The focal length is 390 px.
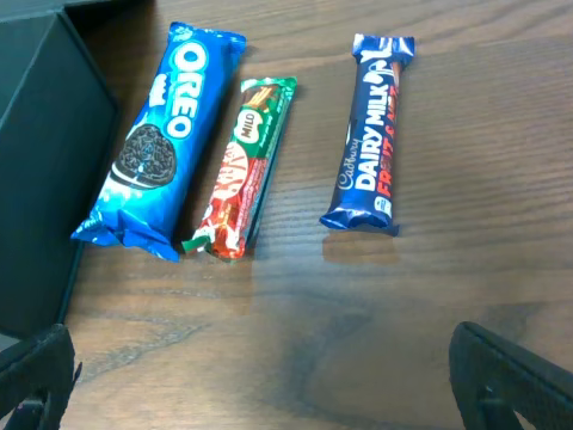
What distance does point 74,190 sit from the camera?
0.212 m

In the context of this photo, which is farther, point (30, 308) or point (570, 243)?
point (570, 243)

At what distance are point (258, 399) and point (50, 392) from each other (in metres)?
0.109

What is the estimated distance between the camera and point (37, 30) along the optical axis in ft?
0.658

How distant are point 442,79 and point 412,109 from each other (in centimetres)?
3.4

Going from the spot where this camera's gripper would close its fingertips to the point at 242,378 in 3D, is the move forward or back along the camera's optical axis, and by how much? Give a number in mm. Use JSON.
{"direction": "forward", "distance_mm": 85}

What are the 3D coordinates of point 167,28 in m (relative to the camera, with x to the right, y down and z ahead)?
(-0.105, -0.165, 0.331)

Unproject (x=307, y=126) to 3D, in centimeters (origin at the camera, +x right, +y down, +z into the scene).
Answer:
(1.3, -5.8, 25.5)

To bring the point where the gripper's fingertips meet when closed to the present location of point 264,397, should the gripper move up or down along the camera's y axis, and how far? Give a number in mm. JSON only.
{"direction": "down", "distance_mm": 48}

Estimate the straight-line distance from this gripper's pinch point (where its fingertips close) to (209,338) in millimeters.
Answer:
104

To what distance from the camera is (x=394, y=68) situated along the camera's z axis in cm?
24.0

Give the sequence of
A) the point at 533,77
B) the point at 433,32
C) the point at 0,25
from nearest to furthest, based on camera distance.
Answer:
1. the point at 0,25
2. the point at 533,77
3. the point at 433,32

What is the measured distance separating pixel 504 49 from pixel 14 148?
0.983 feet

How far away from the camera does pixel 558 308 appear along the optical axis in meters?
0.183

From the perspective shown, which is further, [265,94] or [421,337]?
[265,94]

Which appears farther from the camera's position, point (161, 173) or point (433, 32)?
point (433, 32)

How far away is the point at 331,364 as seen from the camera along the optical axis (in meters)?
0.179

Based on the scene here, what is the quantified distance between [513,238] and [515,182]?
0.115 ft

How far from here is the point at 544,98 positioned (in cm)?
24.5

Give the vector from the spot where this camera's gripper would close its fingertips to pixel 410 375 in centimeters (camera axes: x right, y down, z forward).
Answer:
(6.2, 3.6, 8.0)

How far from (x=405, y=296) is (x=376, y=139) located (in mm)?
84

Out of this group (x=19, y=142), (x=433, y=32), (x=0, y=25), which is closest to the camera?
(x=19, y=142)

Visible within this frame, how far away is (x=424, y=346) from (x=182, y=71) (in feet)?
0.676

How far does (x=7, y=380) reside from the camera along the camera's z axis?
6.9 cm

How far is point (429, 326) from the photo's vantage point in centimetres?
18.4

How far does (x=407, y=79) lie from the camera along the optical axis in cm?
26.7

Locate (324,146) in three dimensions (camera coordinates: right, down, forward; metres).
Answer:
(0.023, -0.043, 0.245)
